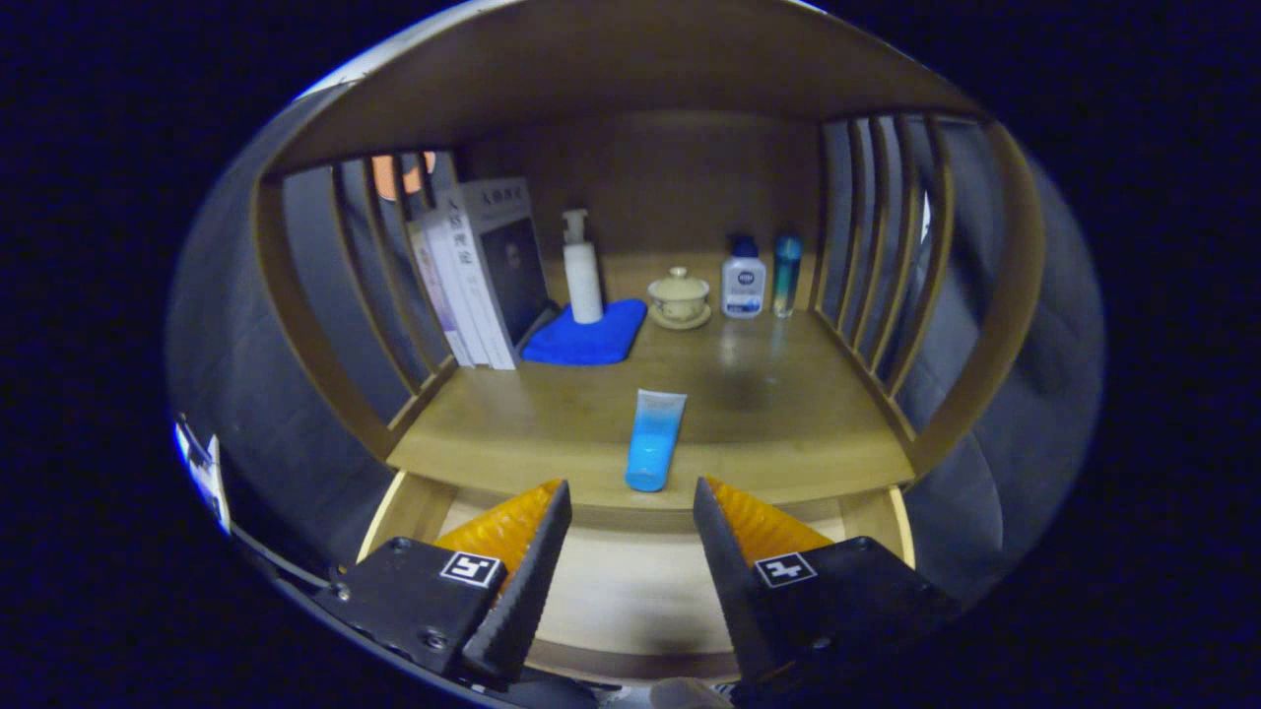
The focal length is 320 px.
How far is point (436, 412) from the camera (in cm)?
32.0
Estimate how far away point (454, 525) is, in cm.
29.5
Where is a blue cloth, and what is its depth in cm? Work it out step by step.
Position in the image: (571, 343)
Edge pixels: (530, 340), (637, 329)
Apparent size = √((637 - 530)² + (340 - 329)²) = 108 px
Physical size ≈ 14.3 cm
Distance from the camera = focal length × physical size / apparent size = 320 × 14.3 / 108 = 42.4 cm
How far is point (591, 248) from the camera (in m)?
0.412
